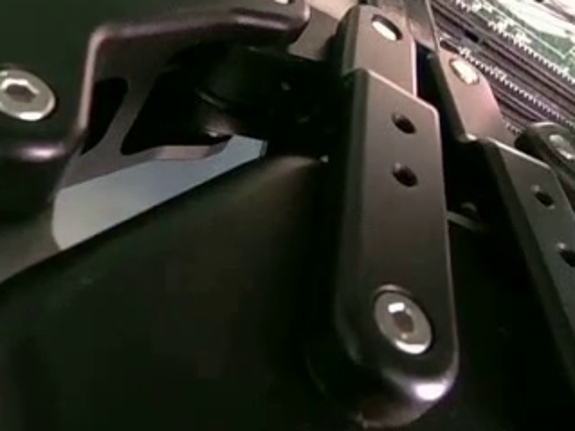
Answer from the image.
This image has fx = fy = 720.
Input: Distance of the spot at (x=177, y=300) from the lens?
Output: 72 millimeters
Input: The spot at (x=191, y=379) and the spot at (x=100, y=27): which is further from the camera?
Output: the spot at (x=100, y=27)
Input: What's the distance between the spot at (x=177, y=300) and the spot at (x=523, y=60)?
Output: 127 millimeters
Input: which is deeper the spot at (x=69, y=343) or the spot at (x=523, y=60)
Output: the spot at (x=523, y=60)
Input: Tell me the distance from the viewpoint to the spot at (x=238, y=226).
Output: 83 millimeters
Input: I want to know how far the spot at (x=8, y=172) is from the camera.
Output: 73 millimeters
